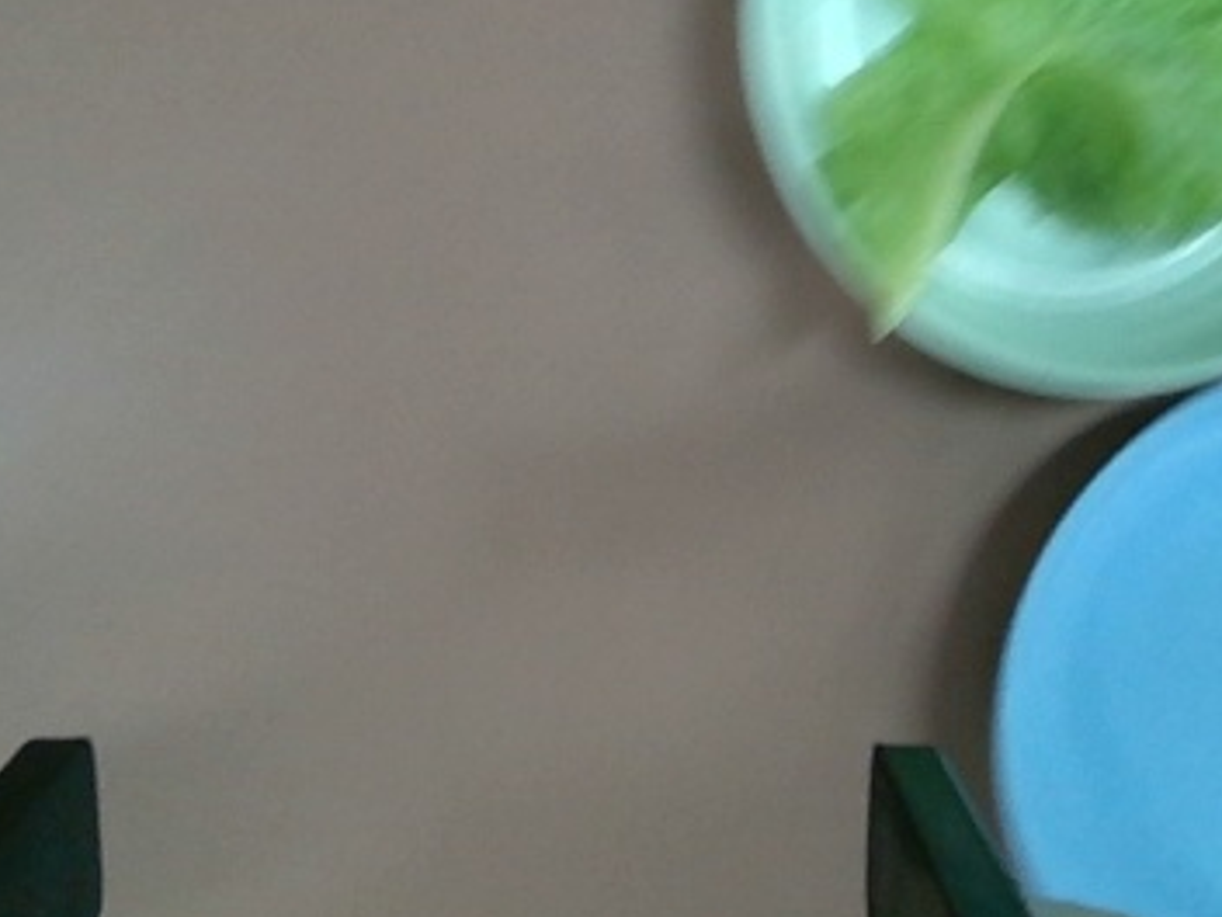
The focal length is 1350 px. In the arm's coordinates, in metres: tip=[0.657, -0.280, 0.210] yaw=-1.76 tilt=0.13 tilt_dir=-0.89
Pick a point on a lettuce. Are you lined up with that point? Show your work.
Lettuce: pixel (1077, 74)
Going straight down, the gripper lands at: (470, 549)
Error right in the image ~ 0.163 m
Error up in the image ~ 0.125 m
Image right, in the arm's axes = (cos(yaw), sin(yaw)) = (cos(-1.76), sin(-1.76)) = (-0.188, -0.982)
Image up, in the arm's axes = (-sin(yaw), cos(yaw)) = (0.982, -0.188)
Move = error right * image right + error up * image up = 0.163 * (-0.188, -0.982) + 0.125 * (0.982, -0.188) = (0.092, -0.184) m
Goal = tip + move = (0.657, -0.280) + (0.092, -0.184) = (0.749, -0.464) m
Distance to move = sqrt(0.092**2 + (-0.184)**2) = 0.206 m
Lined up (within 0.02 m)? 0.206 >= 0.02, so no
